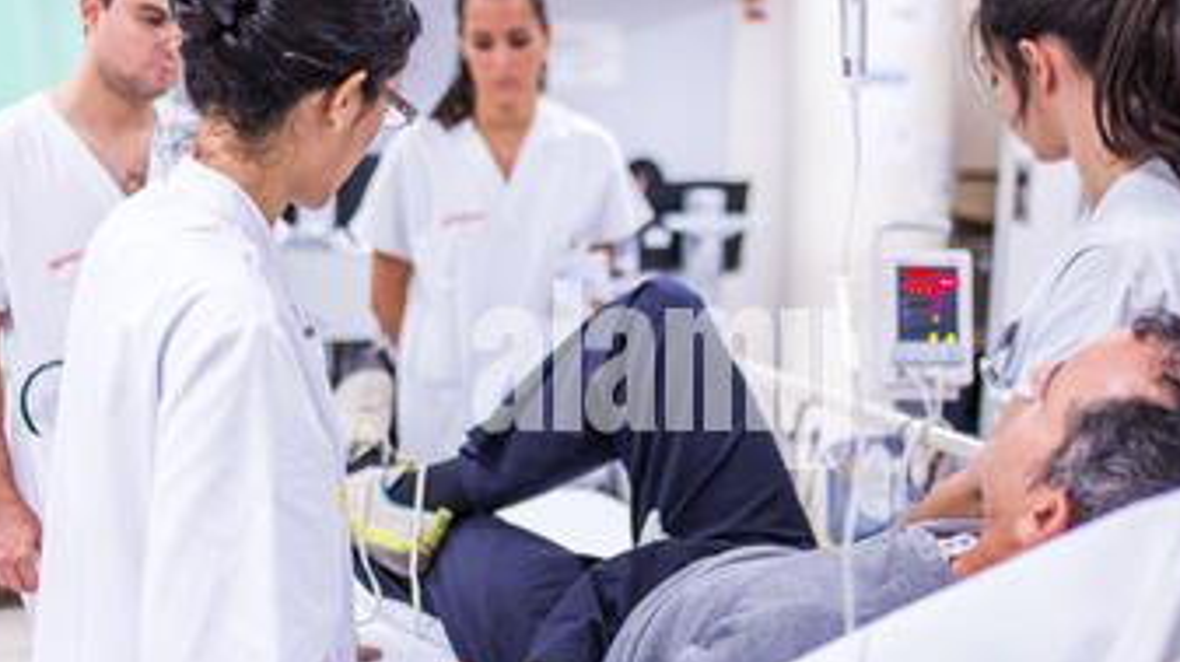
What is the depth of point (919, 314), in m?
1.787
